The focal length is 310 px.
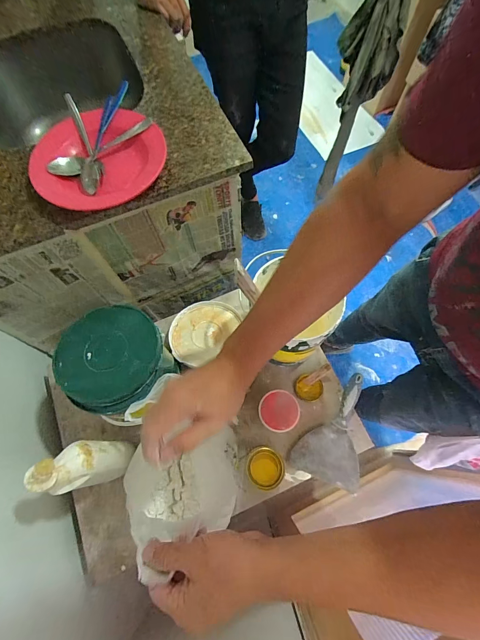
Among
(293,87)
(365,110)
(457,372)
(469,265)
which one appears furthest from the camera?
(365,110)

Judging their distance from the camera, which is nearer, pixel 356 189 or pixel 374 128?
pixel 356 189

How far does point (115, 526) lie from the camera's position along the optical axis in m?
0.606

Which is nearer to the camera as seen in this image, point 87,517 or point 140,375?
point 140,375

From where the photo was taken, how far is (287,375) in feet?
2.296

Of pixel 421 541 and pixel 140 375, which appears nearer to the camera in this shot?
pixel 421 541

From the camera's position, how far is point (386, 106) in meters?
2.020

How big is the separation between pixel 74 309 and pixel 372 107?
225.4 cm

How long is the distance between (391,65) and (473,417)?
51.91 inches

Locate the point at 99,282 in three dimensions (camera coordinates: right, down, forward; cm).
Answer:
(-31.8, -8.4, 69.1)

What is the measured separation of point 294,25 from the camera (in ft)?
2.869

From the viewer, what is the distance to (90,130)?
55.7cm

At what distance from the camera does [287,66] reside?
3.188 feet

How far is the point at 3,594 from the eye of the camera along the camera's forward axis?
1.684 feet

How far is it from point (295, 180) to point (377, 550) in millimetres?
1860

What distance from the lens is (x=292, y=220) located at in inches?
65.03

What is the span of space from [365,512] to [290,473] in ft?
1.407

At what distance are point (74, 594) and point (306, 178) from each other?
1986 millimetres

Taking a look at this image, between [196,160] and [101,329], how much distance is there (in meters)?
0.341

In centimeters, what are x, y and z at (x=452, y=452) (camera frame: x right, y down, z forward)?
(41.7, 25.9, 59.8)

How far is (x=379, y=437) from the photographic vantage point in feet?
4.153

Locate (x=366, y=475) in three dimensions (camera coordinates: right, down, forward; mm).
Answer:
(466, 574, 1126)

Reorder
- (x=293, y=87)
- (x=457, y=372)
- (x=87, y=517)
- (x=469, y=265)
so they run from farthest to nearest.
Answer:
1. (x=293, y=87)
2. (x=87, y=517)
3. (x=457, y=372)
4. (x=469, y=265)
